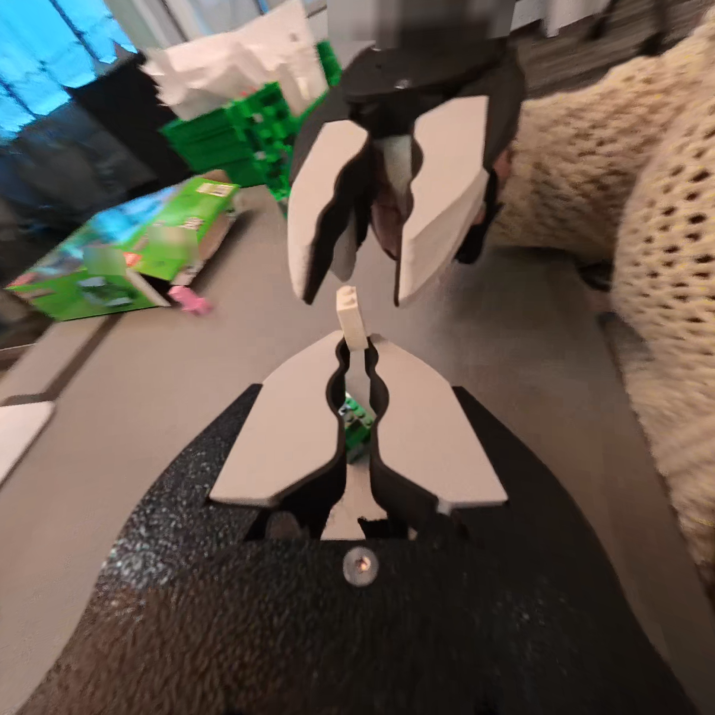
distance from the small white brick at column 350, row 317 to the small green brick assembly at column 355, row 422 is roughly ten centimetres
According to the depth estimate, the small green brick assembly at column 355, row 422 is nineteen centimetres from the camera.
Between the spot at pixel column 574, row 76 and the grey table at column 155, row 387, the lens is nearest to the grey table at column 155, row 387.
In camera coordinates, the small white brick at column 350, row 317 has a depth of eleven centimetres.
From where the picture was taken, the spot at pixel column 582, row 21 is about two hundred forty-nine centimetres away.
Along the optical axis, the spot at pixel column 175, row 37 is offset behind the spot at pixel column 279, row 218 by two hundred fifty centimetres.
